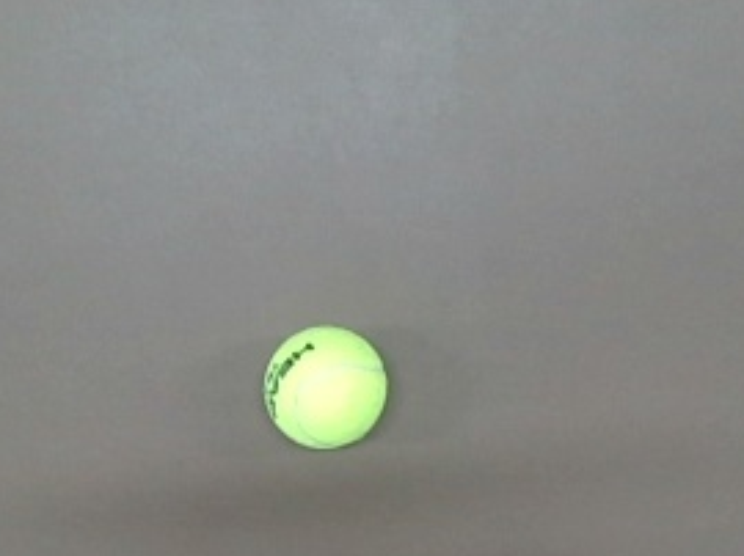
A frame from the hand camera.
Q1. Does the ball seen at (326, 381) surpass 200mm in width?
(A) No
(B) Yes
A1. A

